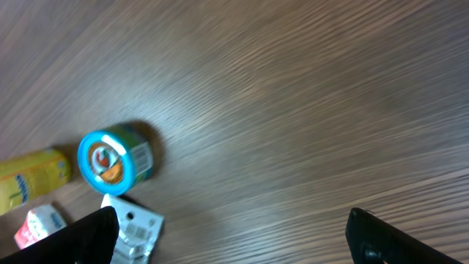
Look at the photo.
Q: Suppose the small printed barcode @ column 142, row 150 is pushed on its left side, camera view. Does it slide toward the yellow bottle @ column 37, row 172?
A: No
Q: To stop the yellow bottle @ column 37, row 172 from being pushed sideways into the small printed barcode @ column 142, row 150, which side of the yellow bottle @ column 37, row 172 should a stopper go on, left or right, as the camera sees it?
A: Right
